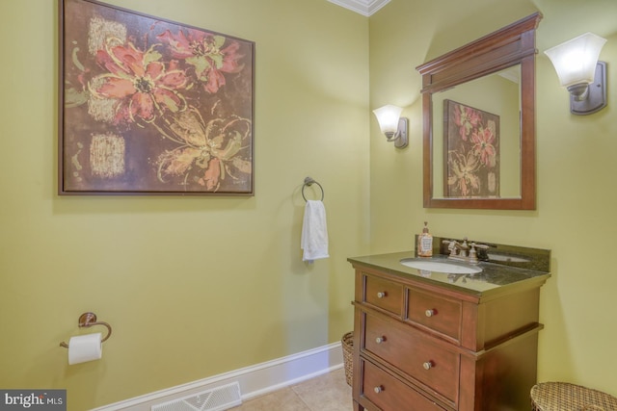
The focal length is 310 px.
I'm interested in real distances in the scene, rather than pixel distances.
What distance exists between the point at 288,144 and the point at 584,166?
1.55 m

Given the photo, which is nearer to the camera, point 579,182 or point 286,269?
point 579,182

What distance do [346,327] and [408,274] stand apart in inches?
48.5

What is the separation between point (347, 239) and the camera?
2.39 meters

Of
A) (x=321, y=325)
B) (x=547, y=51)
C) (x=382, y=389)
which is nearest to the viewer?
(x=547, y=51)

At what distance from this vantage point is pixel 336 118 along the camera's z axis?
2318 millimetres

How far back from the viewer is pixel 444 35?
1888mm

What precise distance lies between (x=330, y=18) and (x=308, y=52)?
35 cm

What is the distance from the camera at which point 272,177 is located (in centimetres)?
206

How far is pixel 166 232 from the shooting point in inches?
69.3

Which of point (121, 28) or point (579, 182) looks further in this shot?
point (121, 28)

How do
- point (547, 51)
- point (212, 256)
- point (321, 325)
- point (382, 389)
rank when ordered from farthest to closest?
point (321, 325), point (212, 256), point (382, 389), point (547, 51)

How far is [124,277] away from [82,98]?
935 millimetres

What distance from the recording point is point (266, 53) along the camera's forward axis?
2.03 metres

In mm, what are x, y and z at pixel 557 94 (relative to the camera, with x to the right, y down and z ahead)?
(1126, -501, 1403)

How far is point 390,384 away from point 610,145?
1410 mm

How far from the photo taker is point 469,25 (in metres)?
1.76

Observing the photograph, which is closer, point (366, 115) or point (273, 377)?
point (273, 377)

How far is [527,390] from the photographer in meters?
1.43

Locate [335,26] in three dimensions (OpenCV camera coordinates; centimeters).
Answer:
(20, -133, 230)

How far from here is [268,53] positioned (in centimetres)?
204

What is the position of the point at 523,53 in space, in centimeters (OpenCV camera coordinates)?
(103, -73, 149)

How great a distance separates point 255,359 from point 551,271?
5.67ft
